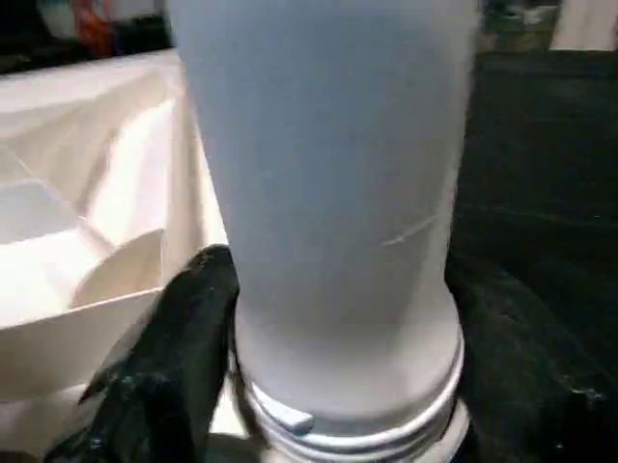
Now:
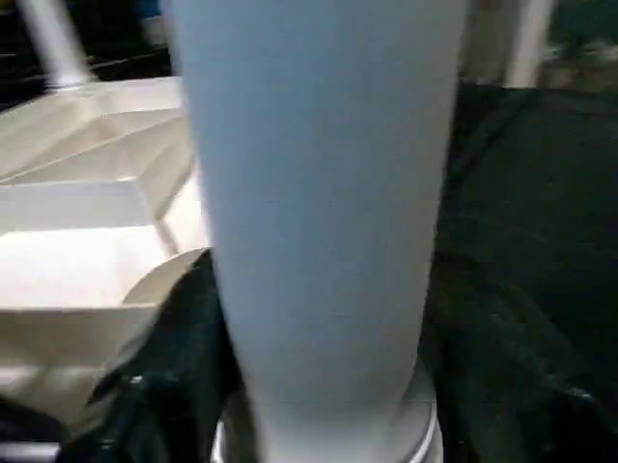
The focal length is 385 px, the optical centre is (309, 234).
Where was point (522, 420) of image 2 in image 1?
on the gripper
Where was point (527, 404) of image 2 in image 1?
on the gripper
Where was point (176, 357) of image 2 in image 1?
on the gripper
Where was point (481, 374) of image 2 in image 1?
on the gripper
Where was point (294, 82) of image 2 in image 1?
out of view
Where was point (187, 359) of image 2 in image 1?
on the gripper
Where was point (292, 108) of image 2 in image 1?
out of view
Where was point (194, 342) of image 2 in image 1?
on the gripper
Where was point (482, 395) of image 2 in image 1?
on the gripper
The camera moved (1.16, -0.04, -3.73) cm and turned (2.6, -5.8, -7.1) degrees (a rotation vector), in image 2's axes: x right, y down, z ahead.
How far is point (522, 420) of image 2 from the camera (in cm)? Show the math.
Match in image 1: it moves with the camera, so can't triangulate
Depth by eye ≈ 6.1 cm
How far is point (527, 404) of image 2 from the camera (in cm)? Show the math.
Match in image 1: it moves with the camera, so can't triangulate
Depth by eye ≈ 6.0 cm
